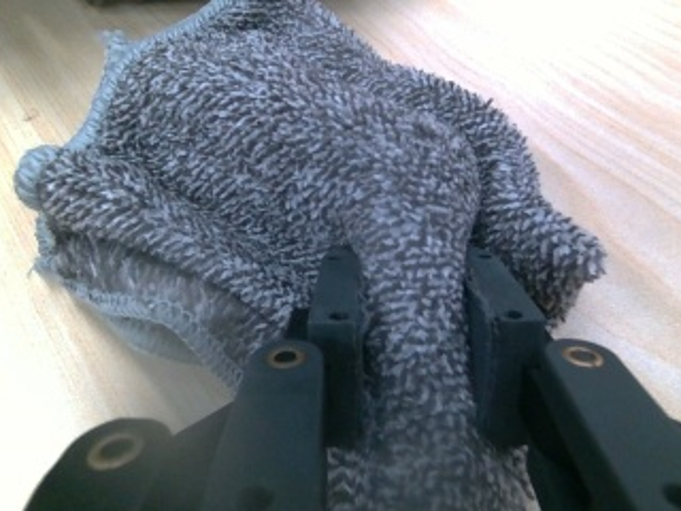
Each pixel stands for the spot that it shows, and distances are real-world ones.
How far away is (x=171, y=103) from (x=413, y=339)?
7.3 centimetres

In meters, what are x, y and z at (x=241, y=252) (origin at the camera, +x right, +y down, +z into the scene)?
(-0.020, -0.001, 0.094)

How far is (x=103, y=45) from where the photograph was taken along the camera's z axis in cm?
18.2

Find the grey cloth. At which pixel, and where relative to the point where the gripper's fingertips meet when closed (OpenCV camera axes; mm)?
[288,160], offset (-26, -26, -16)

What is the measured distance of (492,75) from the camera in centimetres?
14.8

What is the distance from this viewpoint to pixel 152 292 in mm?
97

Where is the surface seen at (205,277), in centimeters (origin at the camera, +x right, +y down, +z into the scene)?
(-2.6, 0.4, 9.2)

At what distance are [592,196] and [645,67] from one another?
5.4 cm

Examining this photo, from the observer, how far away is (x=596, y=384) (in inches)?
2.34

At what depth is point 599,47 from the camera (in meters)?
0.15

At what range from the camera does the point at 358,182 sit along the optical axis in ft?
0.30

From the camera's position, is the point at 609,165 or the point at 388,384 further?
the point at 609,165

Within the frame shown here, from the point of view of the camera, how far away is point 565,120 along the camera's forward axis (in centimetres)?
13.7

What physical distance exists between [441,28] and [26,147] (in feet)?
0.49

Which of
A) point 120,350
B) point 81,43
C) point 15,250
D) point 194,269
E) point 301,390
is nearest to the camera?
point 301,390

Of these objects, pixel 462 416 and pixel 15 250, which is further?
pixel 15 250

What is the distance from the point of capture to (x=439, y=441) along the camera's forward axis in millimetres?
69
